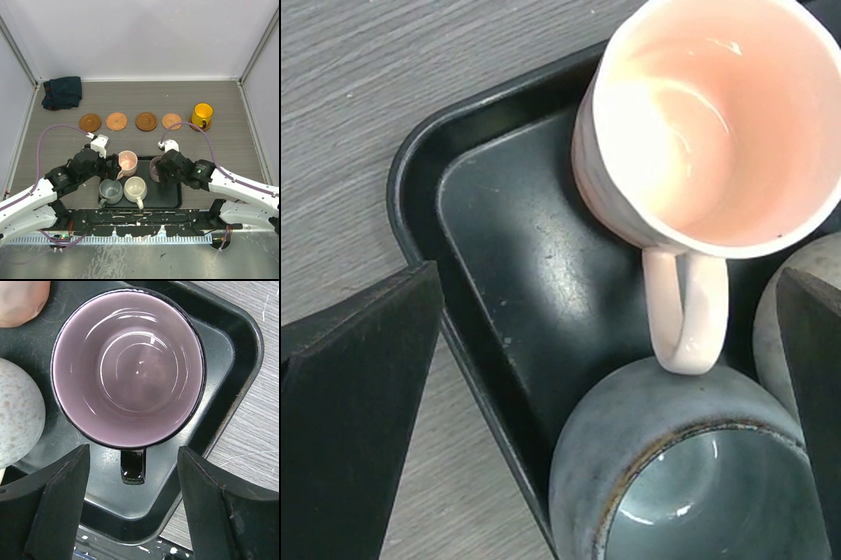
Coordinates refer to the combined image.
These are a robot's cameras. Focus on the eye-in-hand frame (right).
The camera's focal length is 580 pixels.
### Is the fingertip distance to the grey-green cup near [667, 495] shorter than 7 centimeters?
No

